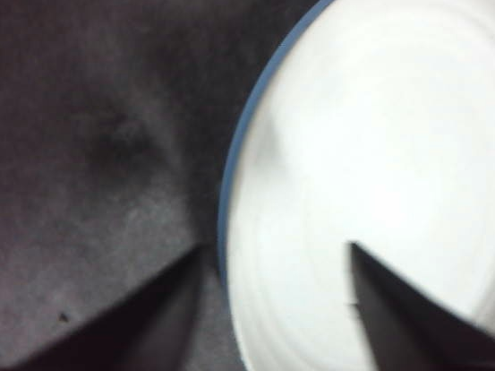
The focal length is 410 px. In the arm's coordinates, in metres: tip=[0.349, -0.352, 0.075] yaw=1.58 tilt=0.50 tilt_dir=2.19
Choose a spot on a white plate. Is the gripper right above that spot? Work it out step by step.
White plate: pixel (399, 133)
Going straight down, the gripper lands at: (245, 228)
Error right in the image ≈ 0.077 m
Error up in the image ≈ 0.035 m
Image right, in the arm's axes = (cos(yaw), sin(yaw)) = (cos(1.58), sin(1.58)) = (-0.009, 1.000)
Image up, in the arm's axes = (-sin(yaw), cos(yaw)) = (-1.000, -0.009)
Move = error right · image right + error up · image up = 0.077 · (-0.009, 1.000) + 0.035 · (-1.000, -0.009) = (-0.036, 0.077) m
New position = tip + move = (0.349, -0.352) + (-0.036, 0.077) = (0.313, -0.275) m
Distance to move = √((-0.036)² + 0.077²) = 0.085 m
Lined up (within 0.02 m)? 0.085 ≥ 0.02, so no
